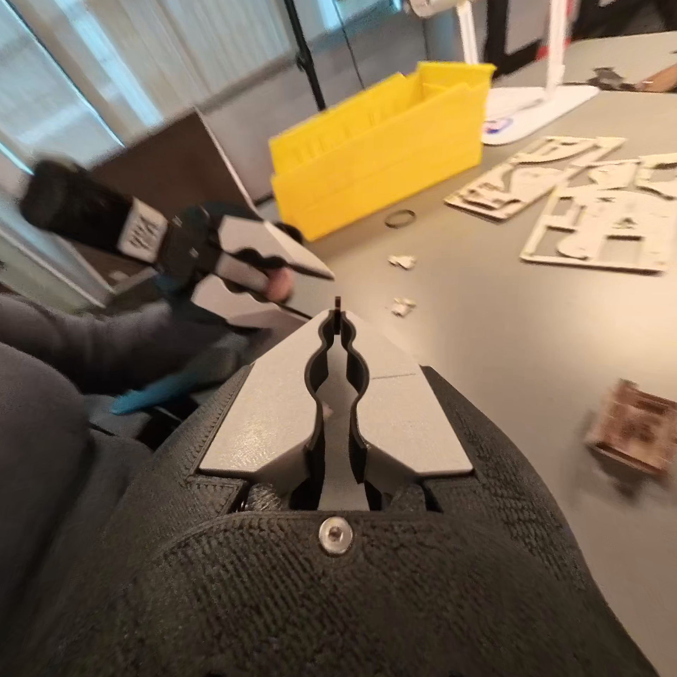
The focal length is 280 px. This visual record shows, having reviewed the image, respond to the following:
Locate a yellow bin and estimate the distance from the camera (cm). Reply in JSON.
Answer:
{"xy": [377, 168], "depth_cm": 36.9}

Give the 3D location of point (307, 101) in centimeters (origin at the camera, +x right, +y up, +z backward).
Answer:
(-24.9, 189.1, -226.5)

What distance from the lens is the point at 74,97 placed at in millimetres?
1995

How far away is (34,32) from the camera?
1773 mm

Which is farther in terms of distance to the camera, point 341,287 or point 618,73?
point 618,73

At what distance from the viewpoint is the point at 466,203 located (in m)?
0.347

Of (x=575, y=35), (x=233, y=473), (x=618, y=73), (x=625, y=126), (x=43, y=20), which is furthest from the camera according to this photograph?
(x=43, y=20)

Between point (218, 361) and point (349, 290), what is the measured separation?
0.861 ft

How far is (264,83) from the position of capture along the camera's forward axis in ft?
7.046

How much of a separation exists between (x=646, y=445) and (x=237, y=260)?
0.264 meters

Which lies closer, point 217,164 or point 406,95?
point 406,95

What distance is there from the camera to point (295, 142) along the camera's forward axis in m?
0.497

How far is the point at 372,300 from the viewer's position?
299mm

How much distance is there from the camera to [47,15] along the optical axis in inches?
68.63

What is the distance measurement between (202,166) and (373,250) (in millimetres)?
2537

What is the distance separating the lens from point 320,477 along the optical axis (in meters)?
0.200

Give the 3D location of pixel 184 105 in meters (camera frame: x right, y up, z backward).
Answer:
(-1.162, 1.762, -2.149)

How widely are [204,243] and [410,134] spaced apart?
29.0 cm
